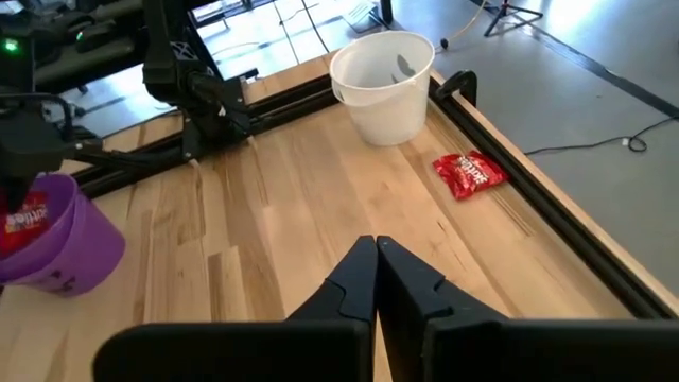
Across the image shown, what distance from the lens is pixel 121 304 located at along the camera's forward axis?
0.449m

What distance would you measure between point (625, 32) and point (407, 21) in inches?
52.85

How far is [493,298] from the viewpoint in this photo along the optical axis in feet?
1.165

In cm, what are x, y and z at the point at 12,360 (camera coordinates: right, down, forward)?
(-41.9, 21.1, 42.9)

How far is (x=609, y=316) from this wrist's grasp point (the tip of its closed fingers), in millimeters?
333

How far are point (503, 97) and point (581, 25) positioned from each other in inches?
32.06

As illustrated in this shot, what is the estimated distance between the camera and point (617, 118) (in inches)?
61.71

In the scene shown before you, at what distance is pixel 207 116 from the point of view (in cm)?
57.2

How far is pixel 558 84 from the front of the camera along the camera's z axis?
1.795 meters

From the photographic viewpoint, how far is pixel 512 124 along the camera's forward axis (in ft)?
5.529

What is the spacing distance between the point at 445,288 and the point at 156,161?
0.639 m

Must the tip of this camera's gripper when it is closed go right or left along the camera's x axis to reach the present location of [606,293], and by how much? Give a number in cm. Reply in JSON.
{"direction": "right", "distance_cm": 24.5}

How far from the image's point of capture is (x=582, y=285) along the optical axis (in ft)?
1.127

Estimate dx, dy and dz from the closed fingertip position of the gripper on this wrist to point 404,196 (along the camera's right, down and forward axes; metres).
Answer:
(0.068, -0.012, 0.353)

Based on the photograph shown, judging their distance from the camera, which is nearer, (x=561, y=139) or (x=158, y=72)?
(x=158, y=72)

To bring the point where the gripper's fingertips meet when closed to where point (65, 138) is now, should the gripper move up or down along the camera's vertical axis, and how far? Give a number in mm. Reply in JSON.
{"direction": "up", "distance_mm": 74}

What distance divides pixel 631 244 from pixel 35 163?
62.69 inches

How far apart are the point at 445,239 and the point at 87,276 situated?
47.0 cm

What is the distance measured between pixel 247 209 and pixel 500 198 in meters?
0.347

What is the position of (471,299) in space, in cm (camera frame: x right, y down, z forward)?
(2.4, 2.1, 6.7)

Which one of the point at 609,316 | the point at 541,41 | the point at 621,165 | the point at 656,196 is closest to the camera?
the point at 609,316

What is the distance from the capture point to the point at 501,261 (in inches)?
14.87

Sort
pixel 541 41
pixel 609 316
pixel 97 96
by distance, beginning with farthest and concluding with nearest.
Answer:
1. pixel 97 96
2. pixel 541 41
3. pixel 609 316

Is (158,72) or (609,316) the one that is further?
(158,72)

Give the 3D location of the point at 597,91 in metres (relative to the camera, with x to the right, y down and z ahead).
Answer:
(1.255, -0.498, 1.700)

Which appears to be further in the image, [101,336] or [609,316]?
[101,336]

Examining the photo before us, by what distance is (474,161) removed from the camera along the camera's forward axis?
0.456 m
